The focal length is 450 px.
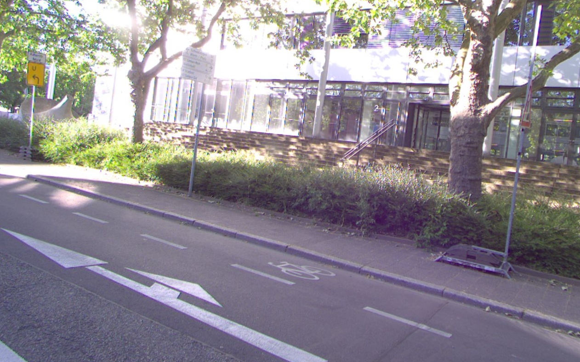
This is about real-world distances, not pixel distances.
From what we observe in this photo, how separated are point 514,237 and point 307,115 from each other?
83.3ft

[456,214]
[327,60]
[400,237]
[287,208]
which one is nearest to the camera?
[456,214]

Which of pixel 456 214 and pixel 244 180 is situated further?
pixel 244 180

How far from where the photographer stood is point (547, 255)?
7054 millimetres

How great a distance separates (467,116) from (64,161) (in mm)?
12766

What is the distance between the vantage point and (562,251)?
7.05 metres

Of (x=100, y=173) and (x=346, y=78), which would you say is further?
(x=346, y=78)

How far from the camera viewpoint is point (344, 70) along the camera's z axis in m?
23.9

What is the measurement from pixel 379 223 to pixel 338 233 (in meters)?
0.89

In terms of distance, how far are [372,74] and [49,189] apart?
16358 mm

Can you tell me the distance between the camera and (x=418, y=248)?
8068mm

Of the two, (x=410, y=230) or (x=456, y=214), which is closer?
(x=456, y=214)

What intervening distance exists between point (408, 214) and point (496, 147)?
43.8 feet

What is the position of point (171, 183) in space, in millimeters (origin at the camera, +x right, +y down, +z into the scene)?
(-3106, 51, 12336)

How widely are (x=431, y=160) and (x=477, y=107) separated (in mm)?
8219

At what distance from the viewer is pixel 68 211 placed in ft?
28.4

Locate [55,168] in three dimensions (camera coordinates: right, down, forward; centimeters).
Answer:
(-718, -39, 1461)

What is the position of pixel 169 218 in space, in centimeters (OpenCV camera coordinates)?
(-237, 70, 925)

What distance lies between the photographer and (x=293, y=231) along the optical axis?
8.87 meters

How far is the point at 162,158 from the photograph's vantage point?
513 inches

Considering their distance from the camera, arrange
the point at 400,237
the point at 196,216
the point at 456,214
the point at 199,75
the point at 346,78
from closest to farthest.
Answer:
the point at 456,214
the point at 400,237
the point at 196,216
the point at 199,75
the point at 346,78

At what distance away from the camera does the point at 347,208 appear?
362 inches

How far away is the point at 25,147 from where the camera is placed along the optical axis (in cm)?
1668
